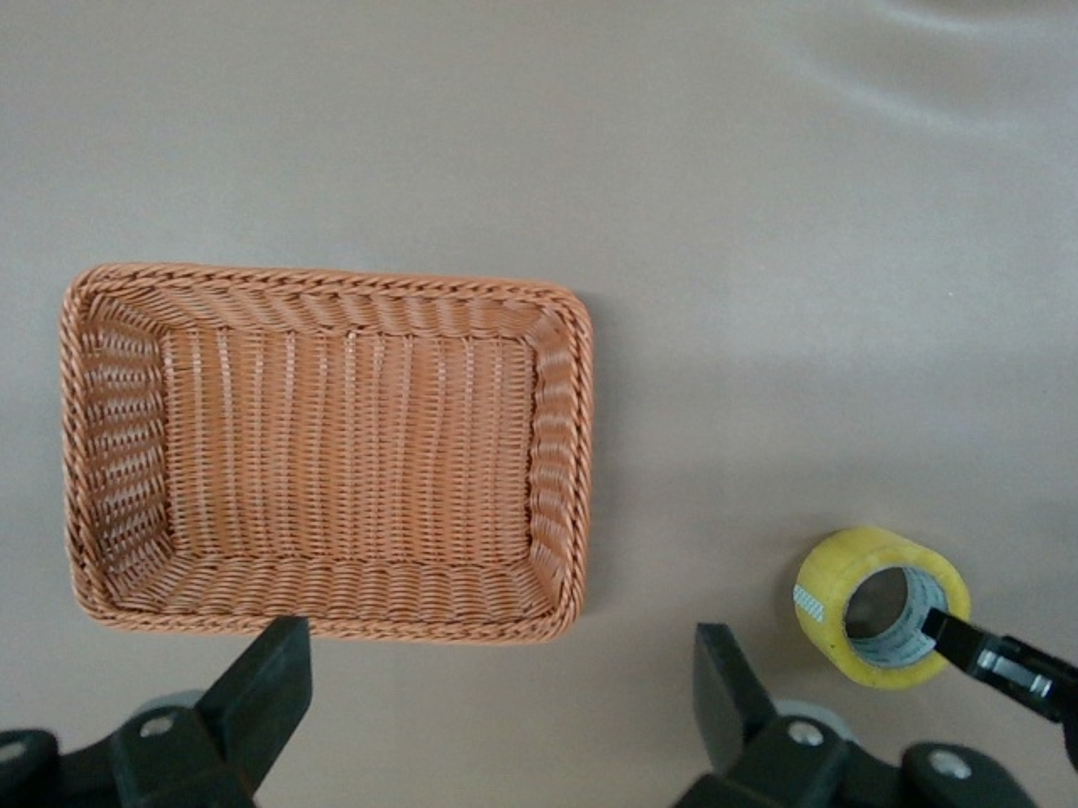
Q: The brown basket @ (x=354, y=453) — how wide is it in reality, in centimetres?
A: Around 24.5 centimetres, I'd say.
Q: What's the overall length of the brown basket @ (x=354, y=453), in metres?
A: Approximately 0.346 metres.
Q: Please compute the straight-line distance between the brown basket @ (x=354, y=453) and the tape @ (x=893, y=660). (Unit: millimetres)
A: Close to 434 millimetres.
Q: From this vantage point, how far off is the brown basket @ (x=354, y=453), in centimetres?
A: Approximately 49.0 centimetres.
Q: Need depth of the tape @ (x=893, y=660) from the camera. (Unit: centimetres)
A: It's about 48.7 centimetres away.
